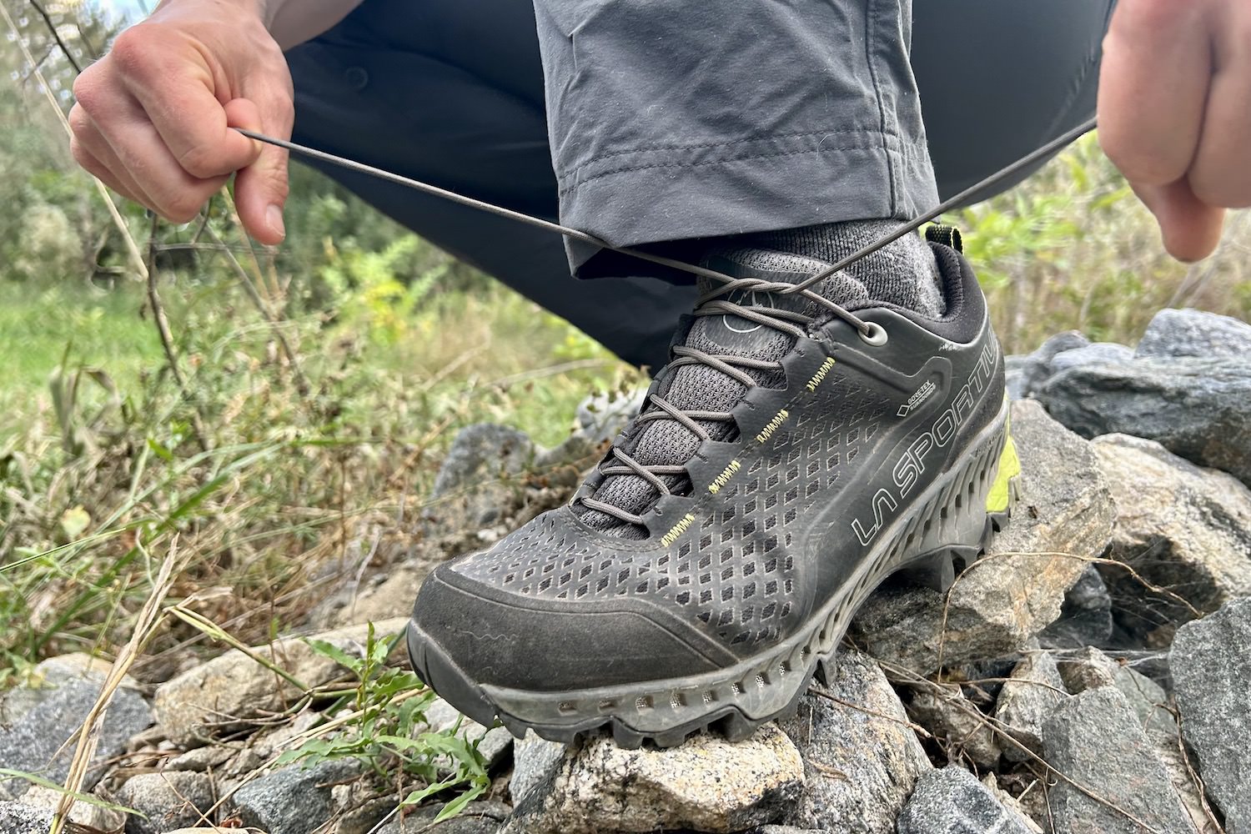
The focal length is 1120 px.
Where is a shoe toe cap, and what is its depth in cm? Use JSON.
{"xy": [540, 639], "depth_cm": 33.7}
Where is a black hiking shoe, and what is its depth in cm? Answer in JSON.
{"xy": [733, 518], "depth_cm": 36.6}
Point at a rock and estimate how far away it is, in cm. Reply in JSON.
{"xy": [1010, 560], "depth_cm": 43.2}
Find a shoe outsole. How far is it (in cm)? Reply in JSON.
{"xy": [767, 671], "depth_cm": 35.3}
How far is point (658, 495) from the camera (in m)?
0.372
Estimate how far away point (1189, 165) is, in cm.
23.4
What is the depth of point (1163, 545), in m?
0.485
